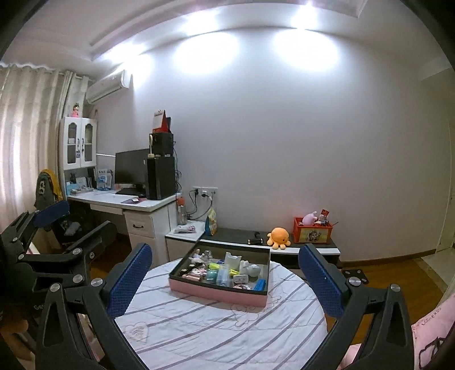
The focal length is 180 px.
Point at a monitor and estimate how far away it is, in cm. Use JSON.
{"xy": [130, 168], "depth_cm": 163.8}
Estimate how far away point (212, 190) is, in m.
1.630
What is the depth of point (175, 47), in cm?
142.6
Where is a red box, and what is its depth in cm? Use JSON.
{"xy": [312, 232], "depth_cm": 127.8}
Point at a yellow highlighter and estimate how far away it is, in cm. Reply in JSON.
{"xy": [213, 266], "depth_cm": 52.8}
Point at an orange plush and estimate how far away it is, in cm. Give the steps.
Pixel: (278, 236)
Edge pixels: (267, 238), (289, 238)
Size in pixels = 289 − 267 = 22 px
Real size ≈ 17.1 cm
Distance = focal length × real size ÷ size in pixels = 180 × 17.1 ÷ 22 = 139.9 cm
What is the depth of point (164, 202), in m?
1.398
